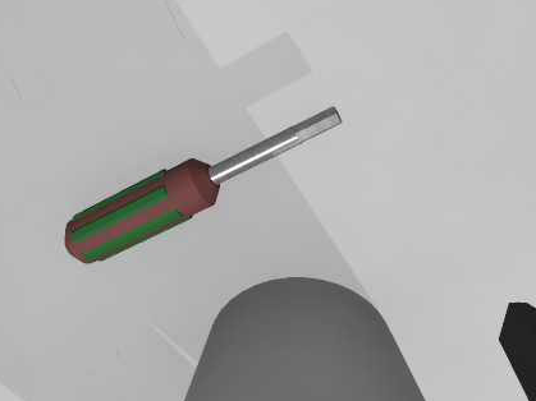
<question>Please estimate how far the screwdriver seen at x=173, y=196 lies ahead of the gripper tips along its pointing axis. Tell me briefly.</question>
<answer>Close to 3.0 centimetres.</answer>
<question>Figure out the three-component gripper-frame offset to the surface at x=482, y=105. Tell me briefly.</question>
<answer>Go 5.7 centimetres right, 3.1 centimetres up and 3.7 centimetres forward.</answer>
<question>Would a move to the left bring the gripper in line with the screwdriver seen at x=173, y=196?</question>
<answer>yes</answer>
<question>By how much, and which way, is the surface at x=160, y=5 off to the side of the gripper? Tell me briefly.</question>
<answer>1.6 centimetres left, approximately.</answer>
<question>What's the along-axis gap between the gripper tips and the surface at x=160, y=5? Tell me briefly.</question>
<answer>Looks like 4.6 centimetres.</answer>
<question>wrist view, how much up or down to line the jaws with the screwdriver seen at x=173, y=196? Tell me briefly.</question>
<answer>Approximately 1.1 centimetres up.</answer>
<question>State the up/down offset of the surface at x=160, y=5 from the gripper's pointing line in the gripper's frame. Tell me briefly.</question>
<answer>Moving 5.1 centimetres up aligns it.</answer>
